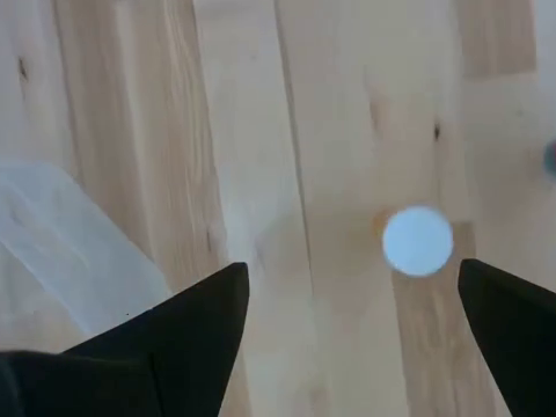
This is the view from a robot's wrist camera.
Question: How far is the spot at (451, 167) located from the spot at (405, 292), in m? Number only.
Answer: 0.071

Question: Distance, the spot at (313, 216) to the spot at (441, 131), in m? Number only.
Answer: 0.082

Question: How much distance separates the camera from the spot at (313, 216), in m? Number only.
Answer: 0.203

Question: What's the camera depth reading for the spot at (441, 131), in m? Number only.
Answer: 0.191

Question: How far off is the spot at (19, 198) from whoever took this picture, in m? Number only.
Answer: 0.229

